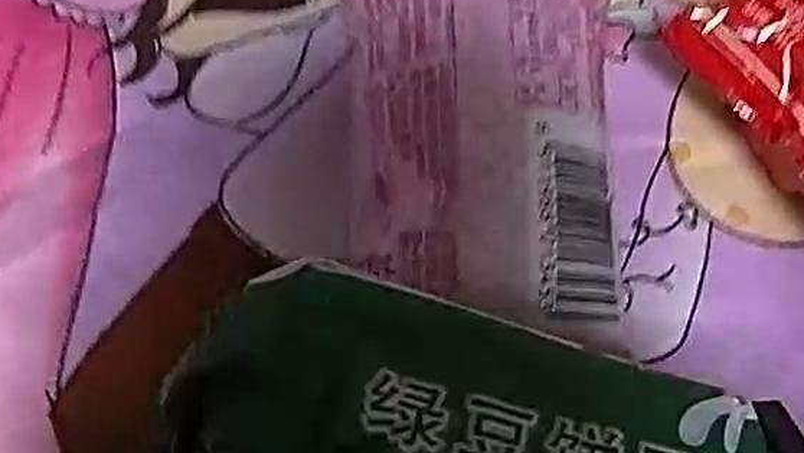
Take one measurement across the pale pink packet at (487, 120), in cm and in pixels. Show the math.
True size ≈ 4.7 cm
Edge pixels: (351, 125), (602, 117)
Size in pixels = √((602 - 351)² + (125 - 117)²) = 251 px
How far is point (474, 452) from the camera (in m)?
0.088
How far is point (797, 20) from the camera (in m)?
0.176
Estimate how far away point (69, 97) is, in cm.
17.6
